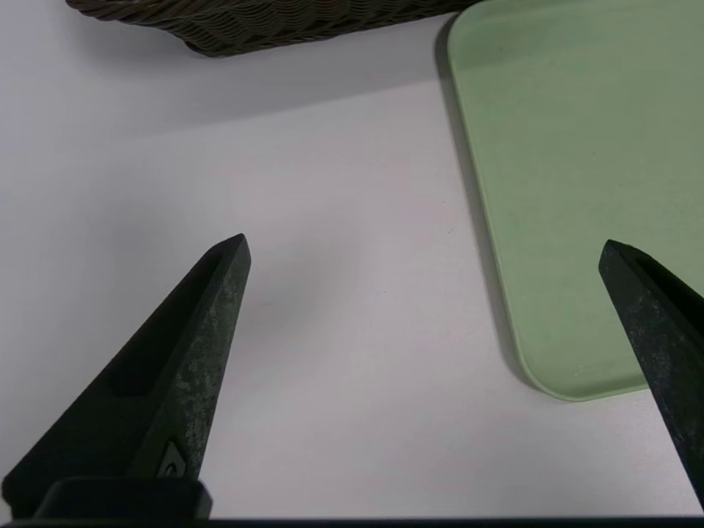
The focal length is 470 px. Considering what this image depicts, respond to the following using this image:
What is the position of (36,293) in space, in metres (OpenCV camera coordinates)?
(-0.209, 0.020, 0.328)

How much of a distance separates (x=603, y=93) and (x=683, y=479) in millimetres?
250

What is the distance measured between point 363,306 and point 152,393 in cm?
23.0

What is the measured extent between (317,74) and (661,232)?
9.98 inches

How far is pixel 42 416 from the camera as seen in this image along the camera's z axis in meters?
0.313

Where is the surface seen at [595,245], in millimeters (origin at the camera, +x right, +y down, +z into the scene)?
(156, -12, 292)

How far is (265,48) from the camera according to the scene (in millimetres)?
338

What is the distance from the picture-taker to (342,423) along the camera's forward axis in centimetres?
29.2

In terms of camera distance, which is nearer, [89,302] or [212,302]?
[212,302]

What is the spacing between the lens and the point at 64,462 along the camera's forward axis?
0.216 ft

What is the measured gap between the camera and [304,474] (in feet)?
0.949

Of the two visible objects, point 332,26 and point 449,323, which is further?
point 332,26

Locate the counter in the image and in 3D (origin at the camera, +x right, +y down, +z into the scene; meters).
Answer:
(329,241), at (-0.014, -0.015, 0.313)

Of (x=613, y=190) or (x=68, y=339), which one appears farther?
(x=68, y=339)

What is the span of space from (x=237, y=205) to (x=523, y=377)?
0.708 feet

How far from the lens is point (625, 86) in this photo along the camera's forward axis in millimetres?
307

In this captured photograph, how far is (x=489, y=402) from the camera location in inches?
11.19

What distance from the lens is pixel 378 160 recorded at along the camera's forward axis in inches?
12.55
